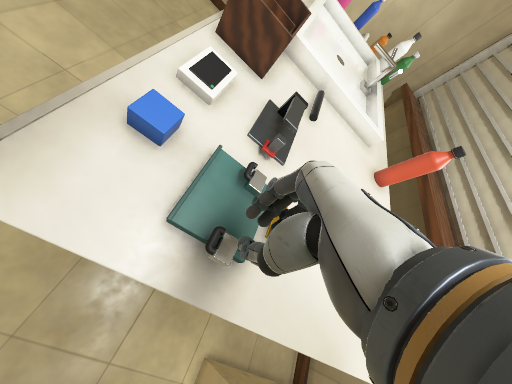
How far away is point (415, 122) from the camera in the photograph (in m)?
1.412

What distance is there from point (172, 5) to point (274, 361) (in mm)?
2719

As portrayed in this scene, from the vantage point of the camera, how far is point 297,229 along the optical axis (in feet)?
0.321

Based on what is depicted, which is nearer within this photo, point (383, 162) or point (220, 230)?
point (220, 230)

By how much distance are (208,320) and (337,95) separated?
118.2 centimetres

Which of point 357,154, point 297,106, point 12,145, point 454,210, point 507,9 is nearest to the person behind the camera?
point 12,145

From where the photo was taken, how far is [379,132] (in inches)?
26.76

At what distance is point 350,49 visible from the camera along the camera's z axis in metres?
1.007

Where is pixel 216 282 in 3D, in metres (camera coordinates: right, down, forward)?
(-0.054, 0.123, 0.255)

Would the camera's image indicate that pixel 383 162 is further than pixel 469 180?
No

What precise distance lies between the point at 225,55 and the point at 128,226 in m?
0.401

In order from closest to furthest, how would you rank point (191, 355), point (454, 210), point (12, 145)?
1. point (12, 145)
2. point (191, 355)
3. point (454, 210)

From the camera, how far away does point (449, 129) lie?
4.375ft

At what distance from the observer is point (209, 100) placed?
335mm

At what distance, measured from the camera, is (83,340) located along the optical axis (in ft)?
2.398

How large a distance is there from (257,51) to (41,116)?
393 mm

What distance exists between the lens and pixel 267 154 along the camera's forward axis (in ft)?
1.285

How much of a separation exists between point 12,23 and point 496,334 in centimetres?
173.8

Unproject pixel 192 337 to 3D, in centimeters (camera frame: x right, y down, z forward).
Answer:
(-31.4, 71.9, 93.1)

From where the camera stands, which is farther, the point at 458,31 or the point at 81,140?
the point at 458,31

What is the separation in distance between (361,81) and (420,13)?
4.361 ft

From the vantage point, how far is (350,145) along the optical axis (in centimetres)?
63.7

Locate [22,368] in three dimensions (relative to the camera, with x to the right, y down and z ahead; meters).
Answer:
(-0.789, 0.596, 0.637)
